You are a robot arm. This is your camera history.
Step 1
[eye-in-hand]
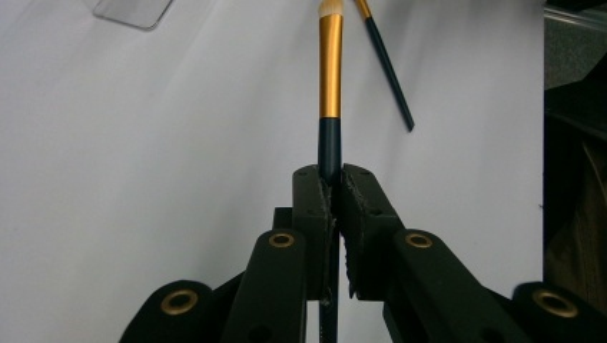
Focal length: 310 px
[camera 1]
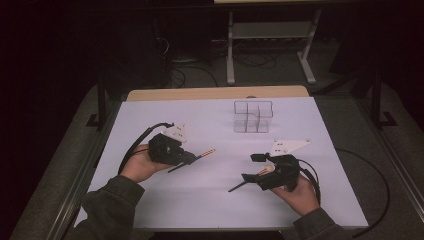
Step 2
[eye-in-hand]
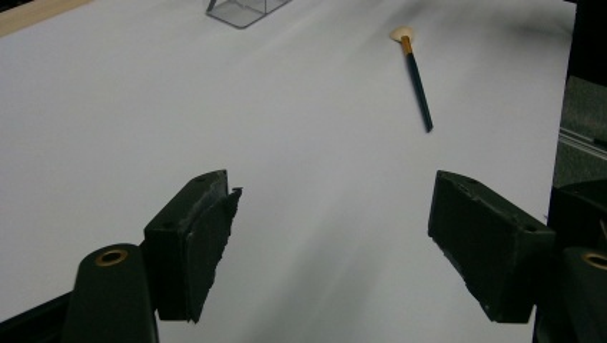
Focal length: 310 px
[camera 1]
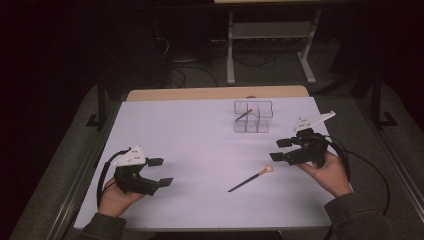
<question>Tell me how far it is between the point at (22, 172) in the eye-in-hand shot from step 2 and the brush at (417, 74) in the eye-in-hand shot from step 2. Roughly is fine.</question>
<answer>Just about 338 mm.</answer>
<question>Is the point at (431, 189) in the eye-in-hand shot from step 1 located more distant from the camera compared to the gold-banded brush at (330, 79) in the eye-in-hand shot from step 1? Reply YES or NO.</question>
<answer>YES</answer>
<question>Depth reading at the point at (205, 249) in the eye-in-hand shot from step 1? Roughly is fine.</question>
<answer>It's roughly 200 mm from the lens.</answer>
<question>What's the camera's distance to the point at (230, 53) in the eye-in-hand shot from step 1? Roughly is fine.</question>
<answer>Close to 254 mm.</answer>
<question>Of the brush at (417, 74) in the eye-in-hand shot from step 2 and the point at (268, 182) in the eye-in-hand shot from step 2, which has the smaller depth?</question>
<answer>The point at (268, 182) in the eye-in-hand shot from step 2, I think.</answer>
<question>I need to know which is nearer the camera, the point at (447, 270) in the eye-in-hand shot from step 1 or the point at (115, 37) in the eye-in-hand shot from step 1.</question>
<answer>The point at (447, 270) in the eye-in-hand shot from step 1 is nearer.</answer>
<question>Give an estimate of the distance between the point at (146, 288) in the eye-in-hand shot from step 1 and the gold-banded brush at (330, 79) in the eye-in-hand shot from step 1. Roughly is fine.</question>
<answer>Around 176 mm, point to point.</answer>
